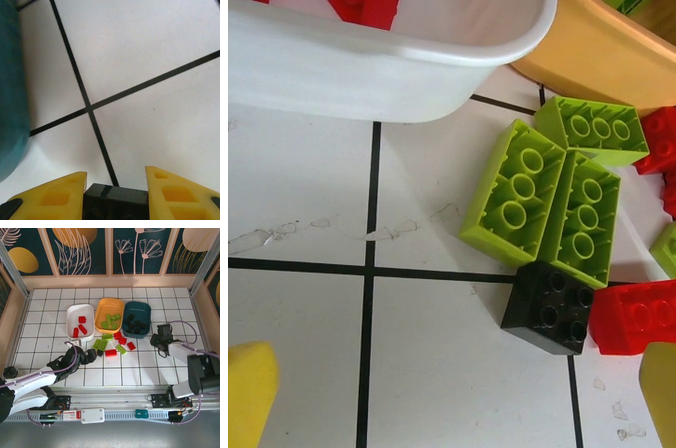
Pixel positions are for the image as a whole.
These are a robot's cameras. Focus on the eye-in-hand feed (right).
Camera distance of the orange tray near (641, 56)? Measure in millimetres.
approximately 181 mm
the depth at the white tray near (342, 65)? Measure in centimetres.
approximately 11.9 cm
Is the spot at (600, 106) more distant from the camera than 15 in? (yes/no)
no
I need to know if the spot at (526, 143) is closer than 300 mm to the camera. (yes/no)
yes
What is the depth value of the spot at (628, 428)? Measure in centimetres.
approximately 18.1 cm
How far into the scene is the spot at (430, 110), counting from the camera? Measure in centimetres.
approximately 16.2 cm
